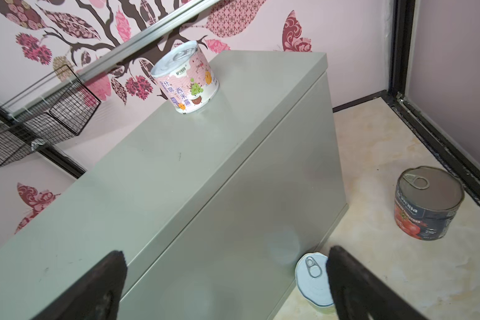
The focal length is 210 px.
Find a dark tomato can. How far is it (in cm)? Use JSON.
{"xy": [429, 191], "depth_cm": 31.7}
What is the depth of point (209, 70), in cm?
28.5
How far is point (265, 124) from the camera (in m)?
0.21
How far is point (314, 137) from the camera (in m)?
0.28
